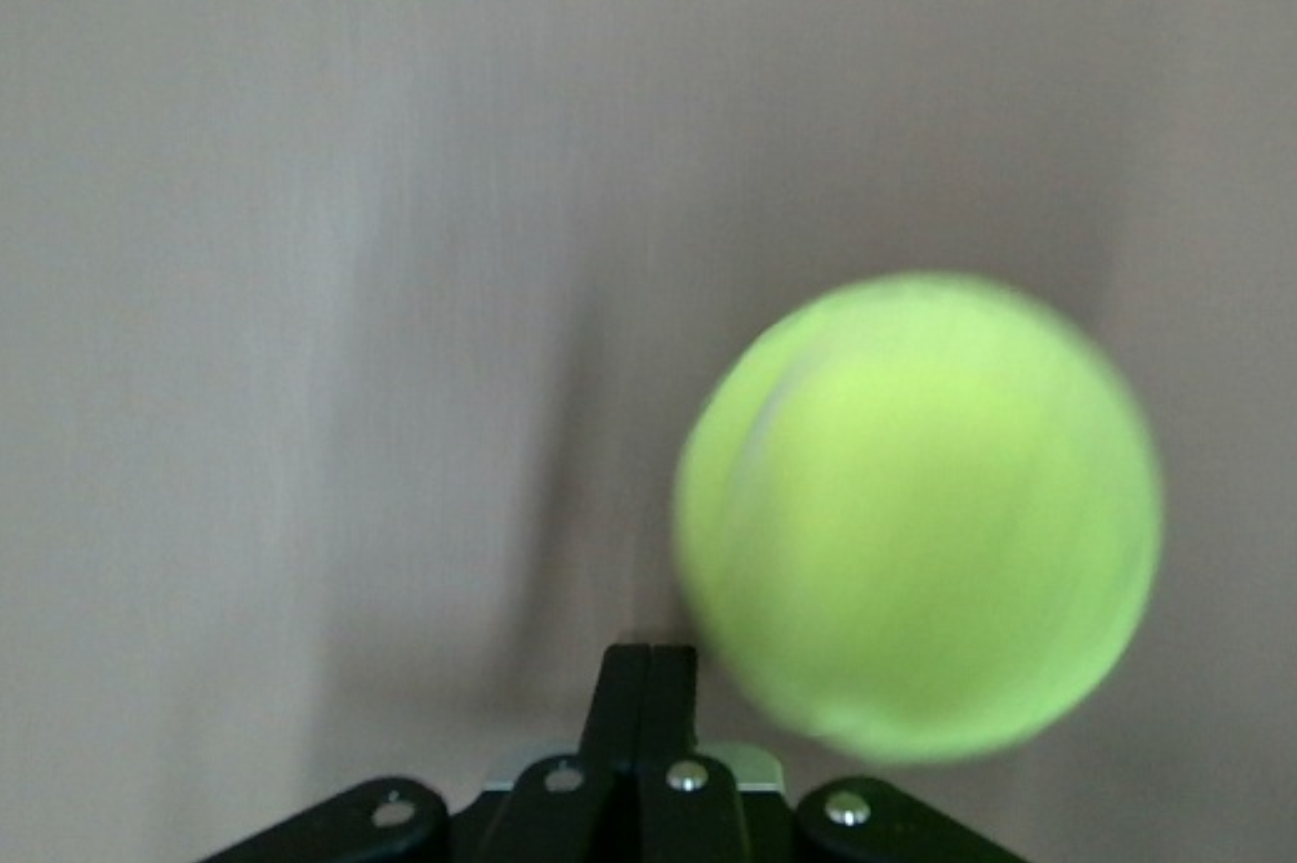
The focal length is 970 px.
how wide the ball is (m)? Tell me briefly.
Roughly 0.079 meters.

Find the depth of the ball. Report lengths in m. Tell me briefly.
0.151 meters from the camera.

